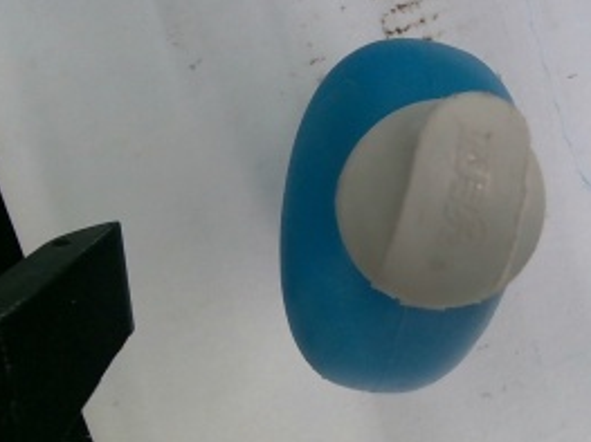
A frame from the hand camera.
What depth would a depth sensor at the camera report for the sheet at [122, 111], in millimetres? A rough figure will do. 264 mm
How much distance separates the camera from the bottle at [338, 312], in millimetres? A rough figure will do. 100 mm
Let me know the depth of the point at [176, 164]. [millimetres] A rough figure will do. 265 mm
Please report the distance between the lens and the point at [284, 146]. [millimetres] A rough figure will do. 263 mm
